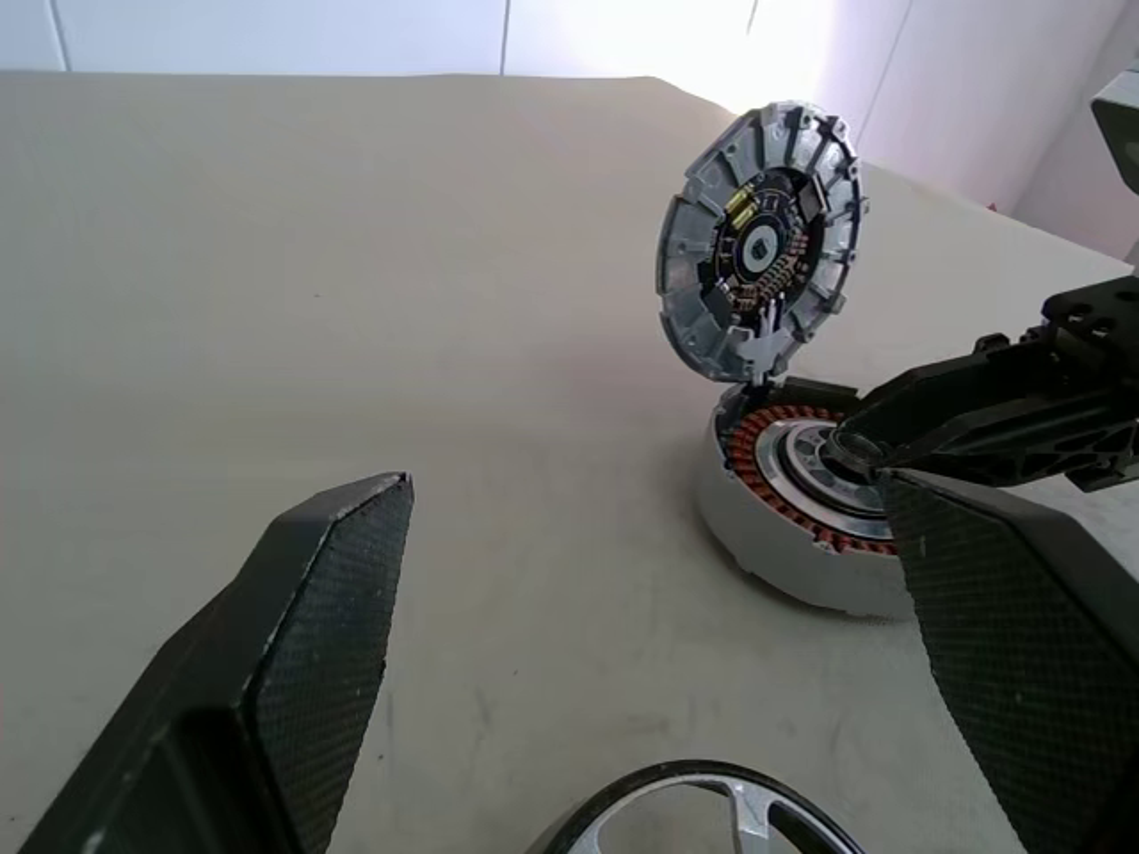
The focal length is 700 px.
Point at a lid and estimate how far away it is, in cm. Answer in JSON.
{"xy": [766, 221], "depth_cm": 22.1}
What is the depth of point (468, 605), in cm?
18.2
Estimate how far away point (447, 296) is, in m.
0.31
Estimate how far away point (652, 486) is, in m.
0.23
